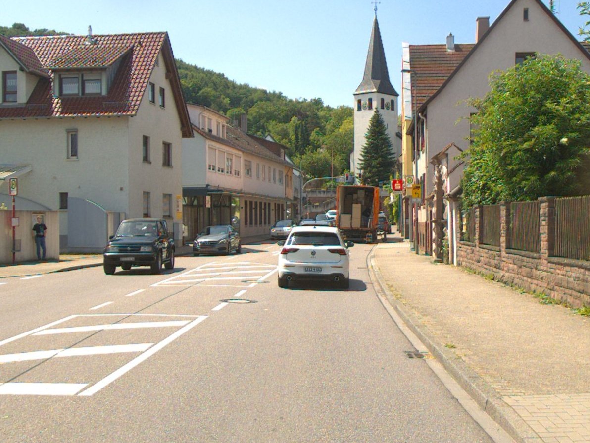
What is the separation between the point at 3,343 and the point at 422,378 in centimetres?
536

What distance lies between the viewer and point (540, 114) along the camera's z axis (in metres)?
18.9

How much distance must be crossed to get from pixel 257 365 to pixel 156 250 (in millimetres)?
16890

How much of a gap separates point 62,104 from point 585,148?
3110 cm

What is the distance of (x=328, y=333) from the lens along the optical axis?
11484 millimetres

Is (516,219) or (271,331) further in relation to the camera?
(516,219)

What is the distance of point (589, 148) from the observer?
58.3 ft

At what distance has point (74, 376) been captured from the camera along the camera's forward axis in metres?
7.90

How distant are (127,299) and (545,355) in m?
9.69

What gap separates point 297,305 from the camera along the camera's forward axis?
15170mm

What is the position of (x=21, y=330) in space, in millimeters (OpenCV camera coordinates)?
(-3853, 1465, 11419)

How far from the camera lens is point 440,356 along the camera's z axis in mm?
9500

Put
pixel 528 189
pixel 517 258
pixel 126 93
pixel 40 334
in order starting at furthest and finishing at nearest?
pixel 126 93 → pixel 528 189 → pixel 517 258 → pixel 40 334

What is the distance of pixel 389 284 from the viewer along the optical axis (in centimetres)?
1940

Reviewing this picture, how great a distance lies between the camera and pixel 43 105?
42172 mm

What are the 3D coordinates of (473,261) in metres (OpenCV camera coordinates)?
(5.18, 1.11, 23.01)

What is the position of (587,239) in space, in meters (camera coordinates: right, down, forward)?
(4.79, 0.28, 12.90)

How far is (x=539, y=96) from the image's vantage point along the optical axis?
18517 millimetres

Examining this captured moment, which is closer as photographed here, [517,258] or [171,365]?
[171,365]

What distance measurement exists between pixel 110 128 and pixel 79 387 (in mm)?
35593

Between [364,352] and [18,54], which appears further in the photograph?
[18,54]

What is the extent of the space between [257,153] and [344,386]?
64389 millimetres

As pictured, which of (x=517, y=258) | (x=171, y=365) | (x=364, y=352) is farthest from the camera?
(x=517, y=258)
